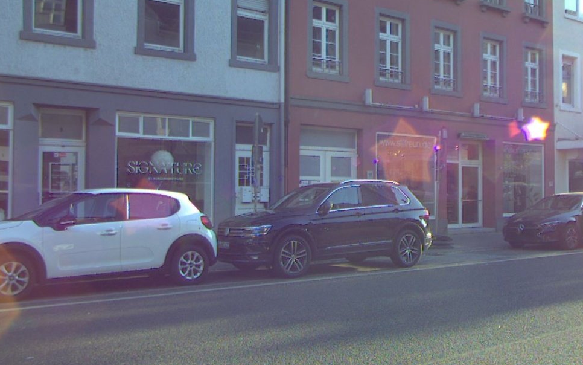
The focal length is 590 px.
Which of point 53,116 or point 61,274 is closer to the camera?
point 61,274

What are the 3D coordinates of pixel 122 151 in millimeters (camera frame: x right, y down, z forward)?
(-5254, -915, 18562)

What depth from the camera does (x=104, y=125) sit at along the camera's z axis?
13.0 meters

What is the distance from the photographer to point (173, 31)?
15.1 meters

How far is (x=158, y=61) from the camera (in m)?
13.6

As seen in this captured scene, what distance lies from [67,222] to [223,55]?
7165 mm

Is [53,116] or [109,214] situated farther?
[53,116]

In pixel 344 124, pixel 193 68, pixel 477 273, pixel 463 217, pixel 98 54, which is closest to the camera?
pixel 477 273

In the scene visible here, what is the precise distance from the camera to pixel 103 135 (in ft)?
42.6

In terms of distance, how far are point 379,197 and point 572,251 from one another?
5234mm

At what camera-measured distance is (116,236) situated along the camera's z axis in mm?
8735

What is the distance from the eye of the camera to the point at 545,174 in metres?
21.8

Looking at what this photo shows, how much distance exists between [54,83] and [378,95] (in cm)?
894

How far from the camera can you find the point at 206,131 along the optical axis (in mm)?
14707

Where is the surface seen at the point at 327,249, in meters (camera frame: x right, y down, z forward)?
(0.63, 1.15, 10.56)

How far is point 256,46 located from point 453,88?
6844 mm

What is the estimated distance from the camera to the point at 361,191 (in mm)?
11193

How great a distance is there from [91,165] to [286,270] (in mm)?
5409

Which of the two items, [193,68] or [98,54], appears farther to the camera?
[193,68]

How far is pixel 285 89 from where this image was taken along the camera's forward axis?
15.4m

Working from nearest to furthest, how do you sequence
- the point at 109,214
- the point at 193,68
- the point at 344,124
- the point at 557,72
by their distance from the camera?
the point at 109,214, the point at 193,68, the point at 344,124, the point at 557,72

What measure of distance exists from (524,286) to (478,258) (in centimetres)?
363

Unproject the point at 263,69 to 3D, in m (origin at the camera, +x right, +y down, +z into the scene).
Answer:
(-0.72, -2.78, 15.16)
